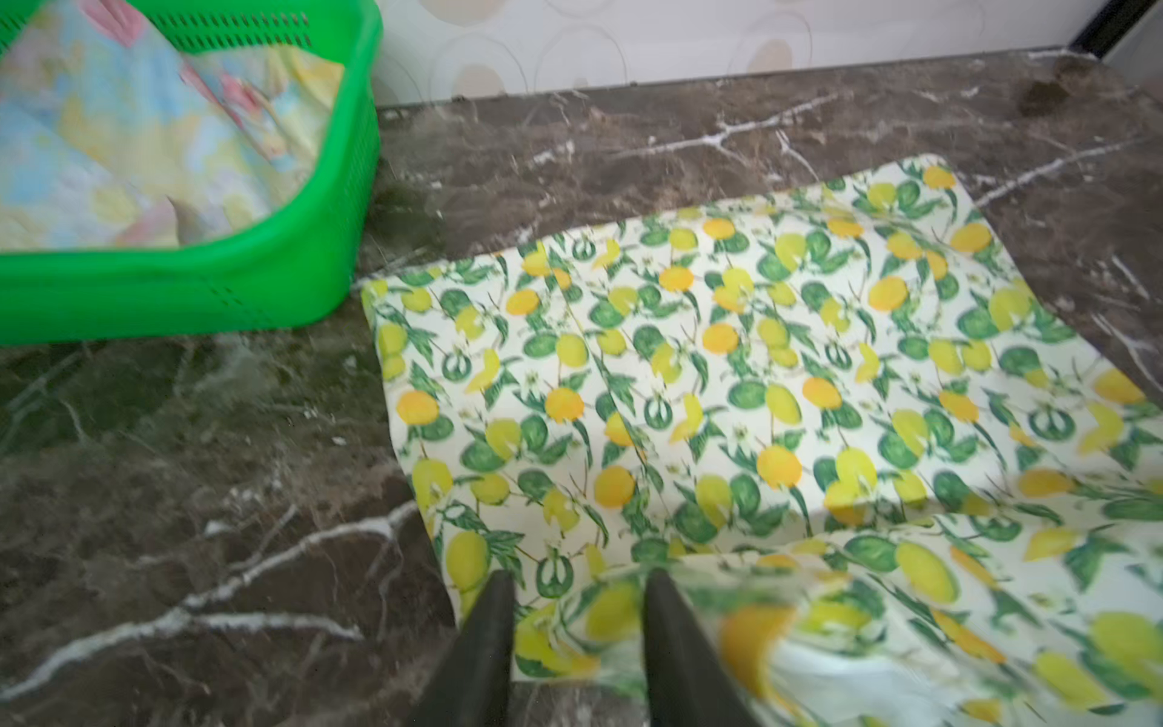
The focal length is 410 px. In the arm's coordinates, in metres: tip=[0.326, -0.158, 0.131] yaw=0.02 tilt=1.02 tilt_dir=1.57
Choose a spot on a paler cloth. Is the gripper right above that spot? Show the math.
Paler cloth: pixel (773, 395)
Where the gripper would land: (566, 612)
Error right in the image ~ 0.126 m
Error up in the image ~ 0.109 m
Image right, in the arm's axes = (cos(yaw), sin(yaw)) = (cos(0.02), sin(0.02)) = (1.000, 0.020)
Image up, in the arm's axes = (-sin(yaw), cos(yaw)) = (-0.020, 1.000)
Move = error right * image right + error up * image up = 0.126 * (1.000, 0.020) + 0.109 * (-0.020, 1.000) = (0.124, 0.112) m
New position = tip + move = (0.326, -0.158) + (0.124, 0.112) = (0.450, -0.046) m
Length of the move = sqrt(0.124**2 + 0.112**2) = 0.167 m
Lined up (within 0.02 m)? 0.167 >= 0.02, so no
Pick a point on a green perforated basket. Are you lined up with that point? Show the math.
Green perforated basket: pixel (272, 276)
Where the gripper would land: (566, 612)
Error right in the image ~ -0.159 m
Error up in the image ~ 0.147 m
Image right, in the arm's axes = (cos(yaw), sin(yaw)) = (cos(0.02), sin(0.02)) = (1.000, 0.020)
Image up, in the arm's axes = (-sin(yaw), cos(yaw)) = (-0.020, 1.000)
Move = error right * image right + error up * image up = -0.159 * (1.000, 0.020) + 0.147 * (-0.020, 1.000) = (-0.162, 0.144) m
New position = tip + move = (0.326, -0.158) + (-0.162, 0.144) = (0.164, -0.014) m
Length of the move = sqrt((-0.162)**2 + 0.144**2) = 0.217 m
Lined up (within 0.02 m)? 0.217 >= 0.02, so no
